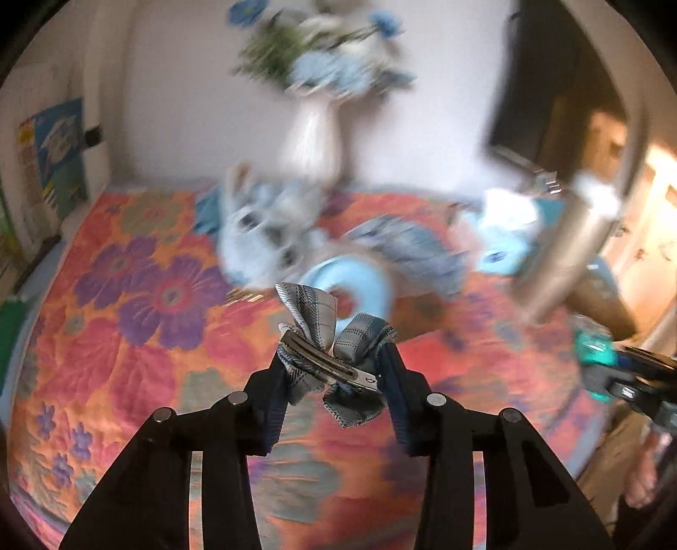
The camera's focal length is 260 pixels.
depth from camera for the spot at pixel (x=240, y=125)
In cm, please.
34.0 cm from the camera.
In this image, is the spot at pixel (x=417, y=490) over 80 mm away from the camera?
Yep.
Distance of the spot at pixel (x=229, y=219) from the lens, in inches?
Maybe 7.5 in.
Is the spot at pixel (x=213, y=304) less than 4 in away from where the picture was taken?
Nope.
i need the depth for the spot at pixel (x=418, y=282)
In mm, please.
Depth: 219 mm.
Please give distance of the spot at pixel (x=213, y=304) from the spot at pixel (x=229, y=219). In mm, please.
I'd say 70 mm.
